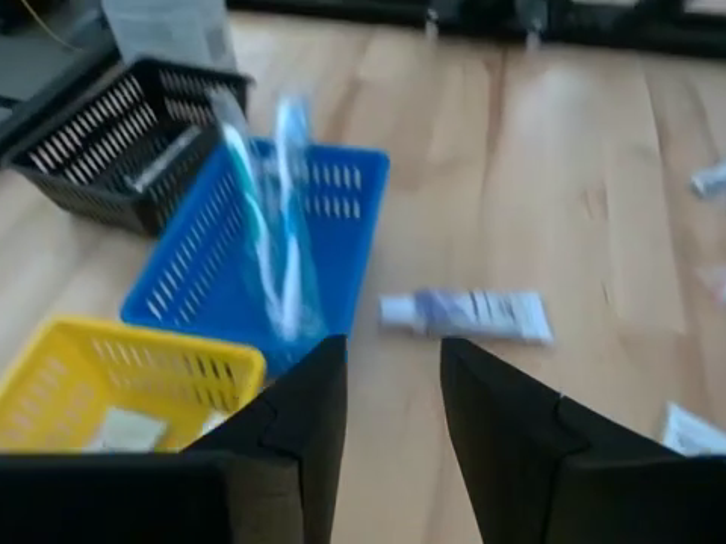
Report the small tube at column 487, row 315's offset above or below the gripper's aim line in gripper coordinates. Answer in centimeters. Down: 6.3 cm
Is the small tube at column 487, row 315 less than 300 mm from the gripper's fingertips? Yes
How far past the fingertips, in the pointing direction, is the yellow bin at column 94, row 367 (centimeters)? 12.0 cm
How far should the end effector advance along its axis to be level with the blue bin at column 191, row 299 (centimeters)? 17.2 cm
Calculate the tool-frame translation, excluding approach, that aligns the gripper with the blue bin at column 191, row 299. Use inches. Left: 4.2 in, then down: 2.3 in
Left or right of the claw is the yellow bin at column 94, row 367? Left
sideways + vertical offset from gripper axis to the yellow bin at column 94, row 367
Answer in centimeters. Left: 14.2 cm, then down: 7.3 cm
